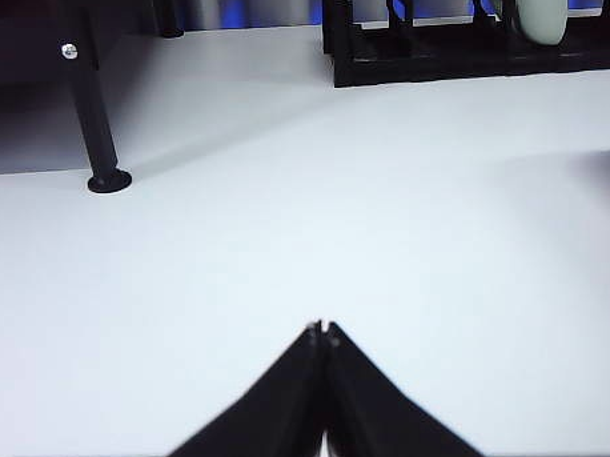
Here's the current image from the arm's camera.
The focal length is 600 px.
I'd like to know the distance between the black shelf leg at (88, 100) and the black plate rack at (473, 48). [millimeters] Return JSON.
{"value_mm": 365}
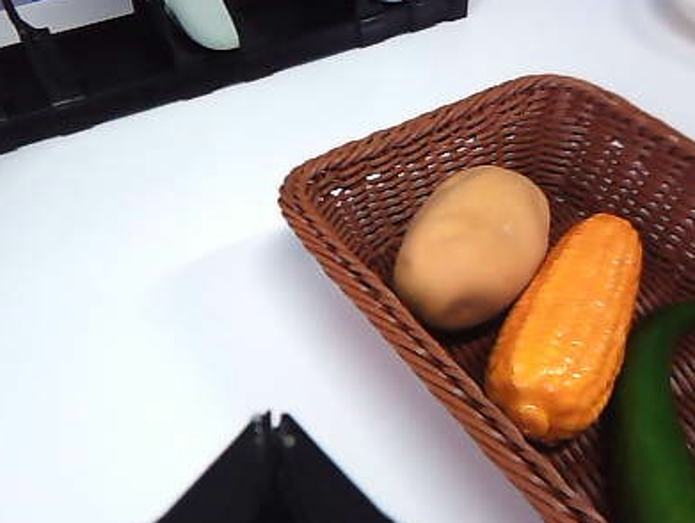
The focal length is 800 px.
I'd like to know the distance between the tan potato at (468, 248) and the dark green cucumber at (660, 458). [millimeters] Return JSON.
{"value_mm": 107}
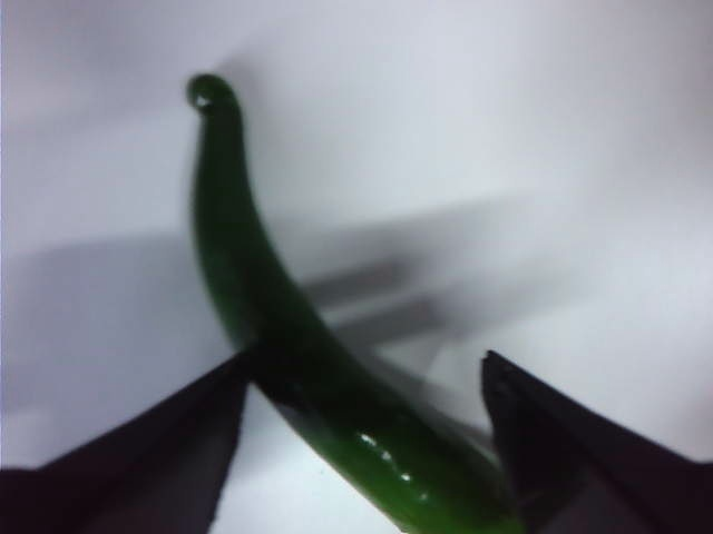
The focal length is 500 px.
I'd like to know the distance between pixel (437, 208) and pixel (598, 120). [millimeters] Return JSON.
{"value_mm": 66}
